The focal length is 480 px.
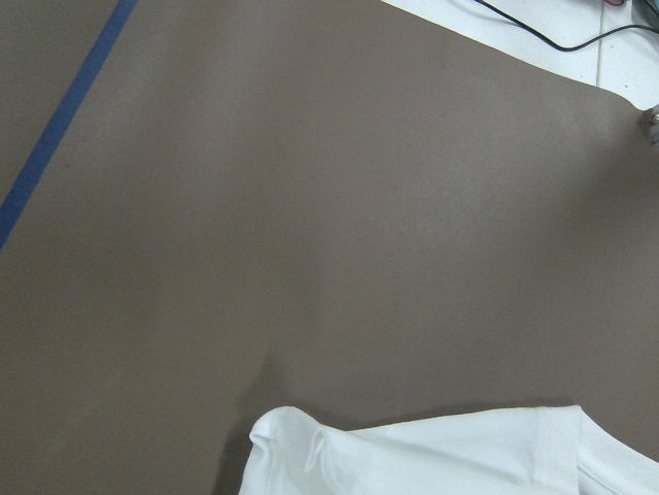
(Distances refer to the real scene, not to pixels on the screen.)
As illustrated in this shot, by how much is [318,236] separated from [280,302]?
1.73 inches

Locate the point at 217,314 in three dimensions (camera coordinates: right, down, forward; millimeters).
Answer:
(-58, 33, 246)

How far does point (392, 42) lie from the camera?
32.7 centimetres

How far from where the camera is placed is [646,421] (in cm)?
28.8

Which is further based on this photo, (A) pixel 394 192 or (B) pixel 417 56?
(B) pixel 417 56

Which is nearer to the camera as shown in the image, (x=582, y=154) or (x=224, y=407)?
(x=224, y=407)

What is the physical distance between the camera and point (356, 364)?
256 mm

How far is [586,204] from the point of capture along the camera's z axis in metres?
0.325

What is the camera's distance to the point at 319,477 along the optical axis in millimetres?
232

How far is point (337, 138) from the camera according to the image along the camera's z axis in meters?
0.294

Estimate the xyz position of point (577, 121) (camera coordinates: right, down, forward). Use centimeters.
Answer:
(17.9, -9.3, 34.6)

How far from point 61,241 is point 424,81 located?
0.242m

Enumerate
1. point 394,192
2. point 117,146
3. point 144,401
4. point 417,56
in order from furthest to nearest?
point 417,56
point 394,192
point 117,146
point 144,401

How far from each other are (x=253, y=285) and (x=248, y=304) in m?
0.011

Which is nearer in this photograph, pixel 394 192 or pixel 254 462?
pixel 254 462

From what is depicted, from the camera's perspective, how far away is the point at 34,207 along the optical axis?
24.0 centimetres

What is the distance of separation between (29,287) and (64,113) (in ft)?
0.313

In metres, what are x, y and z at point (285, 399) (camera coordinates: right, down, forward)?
(-0.022, 0.075, 0.242)

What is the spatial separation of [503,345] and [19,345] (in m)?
0.252

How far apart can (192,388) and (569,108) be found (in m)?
0.317

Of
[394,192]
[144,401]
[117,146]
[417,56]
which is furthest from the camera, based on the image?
[417,56]

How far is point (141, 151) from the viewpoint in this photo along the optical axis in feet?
0.858

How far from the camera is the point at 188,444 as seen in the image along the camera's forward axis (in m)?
0.225
